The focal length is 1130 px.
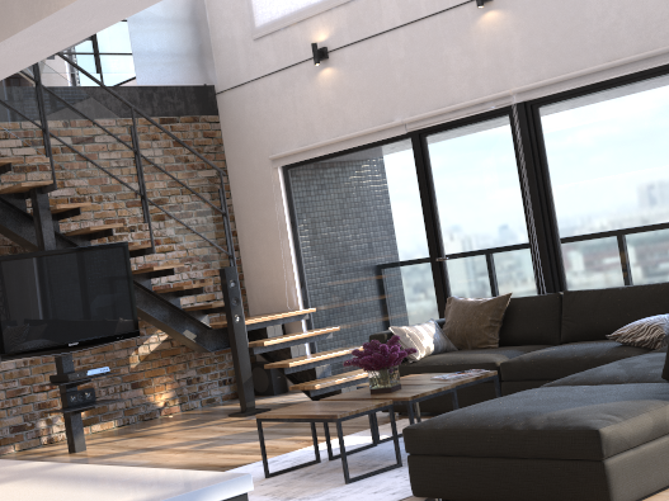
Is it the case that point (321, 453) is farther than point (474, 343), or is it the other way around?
point (474, 343)

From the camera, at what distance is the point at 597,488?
434cm

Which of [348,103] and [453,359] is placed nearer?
[453,359]

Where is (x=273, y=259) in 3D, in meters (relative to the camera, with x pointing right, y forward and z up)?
(-0.56, 10.29, -0.08)

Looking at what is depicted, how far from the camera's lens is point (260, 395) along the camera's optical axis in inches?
406

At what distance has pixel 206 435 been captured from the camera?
817cm

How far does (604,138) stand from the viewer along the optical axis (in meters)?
7.91

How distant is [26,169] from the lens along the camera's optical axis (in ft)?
29.8

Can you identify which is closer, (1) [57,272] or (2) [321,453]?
(2) [321,453]

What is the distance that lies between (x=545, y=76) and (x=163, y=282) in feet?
12.6

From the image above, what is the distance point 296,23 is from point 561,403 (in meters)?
5.77

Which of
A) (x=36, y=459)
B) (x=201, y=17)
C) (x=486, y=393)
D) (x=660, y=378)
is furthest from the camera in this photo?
(x=201, y=17)

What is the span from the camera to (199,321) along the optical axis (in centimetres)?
951

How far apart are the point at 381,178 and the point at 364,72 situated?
871mm

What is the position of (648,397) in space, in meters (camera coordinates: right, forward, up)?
(1.28, 4.74, -0.60)

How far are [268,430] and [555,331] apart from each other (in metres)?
2.09

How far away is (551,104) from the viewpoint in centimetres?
818

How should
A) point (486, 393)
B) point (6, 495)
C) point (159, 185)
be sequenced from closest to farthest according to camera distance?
point (6, 495) < point (486, 393) < point (159, 185)

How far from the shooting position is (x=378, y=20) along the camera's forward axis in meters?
9.11

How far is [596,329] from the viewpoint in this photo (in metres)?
7.36

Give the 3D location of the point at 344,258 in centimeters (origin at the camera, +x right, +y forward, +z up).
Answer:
(8, 974, -7)

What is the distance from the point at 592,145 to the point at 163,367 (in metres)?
4.15

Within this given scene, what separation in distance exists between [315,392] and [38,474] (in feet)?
20.6
